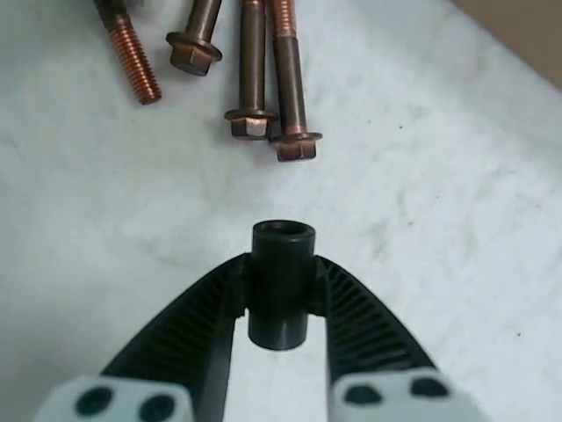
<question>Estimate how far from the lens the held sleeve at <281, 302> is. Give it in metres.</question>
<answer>It's about 0.118 m away.</answer>
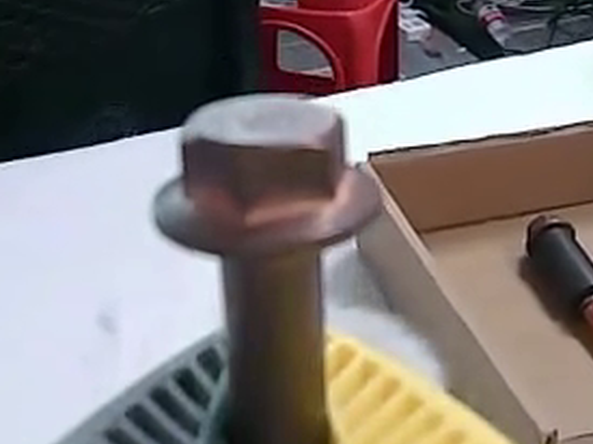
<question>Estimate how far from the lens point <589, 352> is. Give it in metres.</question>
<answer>It's about 0.355 m away.</answer>
